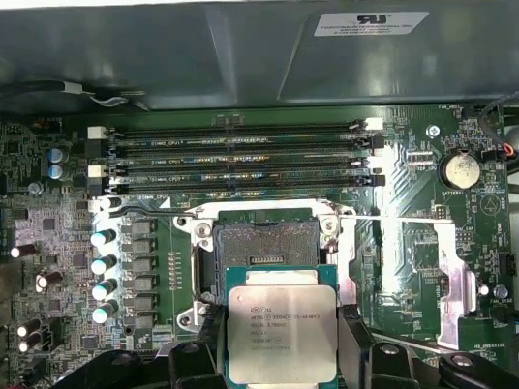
Question: If the open cpu socket seen at x=265, y=240 stays put and the coin battery seen at x=460, y=168 is nudged sideways toward it, is the coin battery seen at x=460, y=168 nudged right or left?
[1] left
[2] right
Answer: 1

Question: To carry the coin battery seen at x=460, y=168 over to the open cpu socket seen at x=265, y=240, should the arm head toward the left side of the frame?
[1] yes
[2] no
Answer: 1

